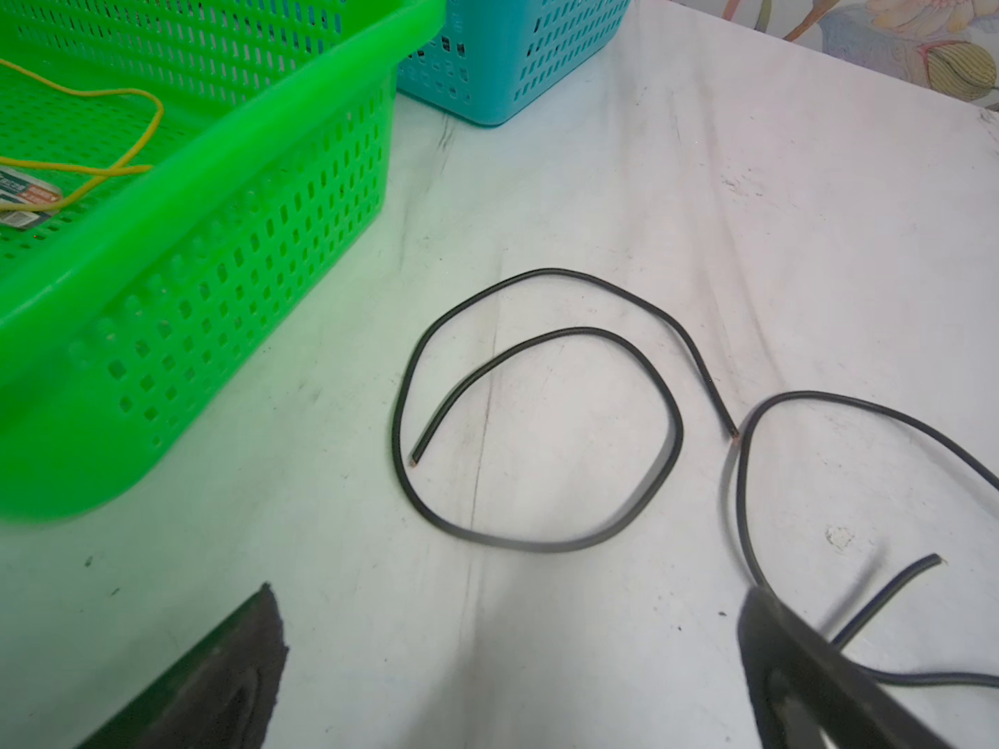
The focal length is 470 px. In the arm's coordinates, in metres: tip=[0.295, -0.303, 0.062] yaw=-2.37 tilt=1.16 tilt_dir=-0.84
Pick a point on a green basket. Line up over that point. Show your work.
Green basket: at (47, 347)
Going straight down, the gripper lands at: (496, 660)
Offset right in the picture ~ -0.087 m
Offset up in the picture ~ 0.033 m
Picture right, in the arm's axes = (cos(yaw), sin(yaw)) = (cos(-2.37), sin(-2.37)) = (-0.717, -0.697)
Picture up, in the arm's axes = (-sin(yaw), cos(yaw)) = (0.697, -0.717)
Move = offset right * picture right + offset up * picture up = -0.087 * (-0.717, -0.697) + 0.033 * (0.697, -0.717) = (0.085, 0.037) m
Goal = tip + move = (0.295, -0.303) + (0.085, 0.037) = (0.380, -0.266) m
Length of the move = sqrt(0.085**2 + 0.037**2) = 0.093 m
Lined up before the move (within 0.02 m)? 0.093 >= 0.02, so no
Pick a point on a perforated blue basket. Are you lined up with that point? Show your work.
Perforated blue basket: at (539, 1)
Going straight down, the gripper lands at: (496, 660)
Offset right in the picture ~ 0.014 m
Offset up in the picture ~ 0.265 m
Picture right, in the arm's axes = (cos(yaw), sin(yaw)) = (cos(-2.37), sin(-2.37)) = (-0.717, -0.697)
Picture up, in the arm's axes = (-sin(yaw), cos(yaw)) = (0.697, -0.717)
Move = offset right * picture right + offset up * picture up = 0.014 * (-0.717, -0.697) + 0.265 * (0.697, -0.717) = (0.175, -0.200) m
Goal = tip + move = (0.295, -0.303) + (0.175, -0.200) = (0.470, -0.503) m
Length of the move = sqrt(0.175**2 + (-0.200)**2) = 0.266 m
Lined up (within 0.02 m)? 0.266 >= 0.02, so no
